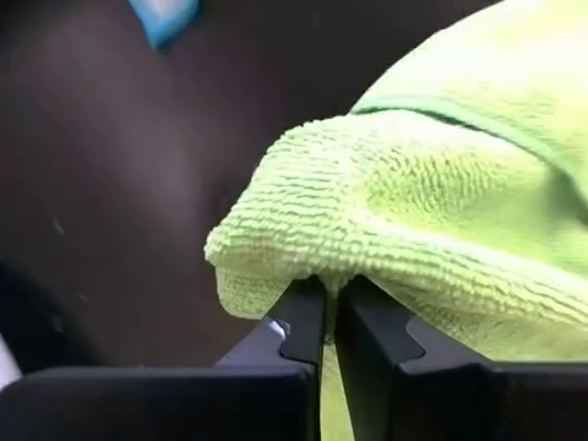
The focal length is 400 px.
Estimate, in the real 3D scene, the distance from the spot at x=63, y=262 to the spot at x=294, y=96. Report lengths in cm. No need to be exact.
13 cm
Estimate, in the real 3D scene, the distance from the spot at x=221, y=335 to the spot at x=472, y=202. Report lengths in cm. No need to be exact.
13 cm
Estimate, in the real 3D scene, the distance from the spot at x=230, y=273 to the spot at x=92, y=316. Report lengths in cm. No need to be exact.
12 cm
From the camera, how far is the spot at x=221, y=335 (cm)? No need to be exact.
19 cm
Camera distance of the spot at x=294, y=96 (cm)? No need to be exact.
17 cm
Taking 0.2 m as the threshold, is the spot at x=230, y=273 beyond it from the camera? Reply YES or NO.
NO
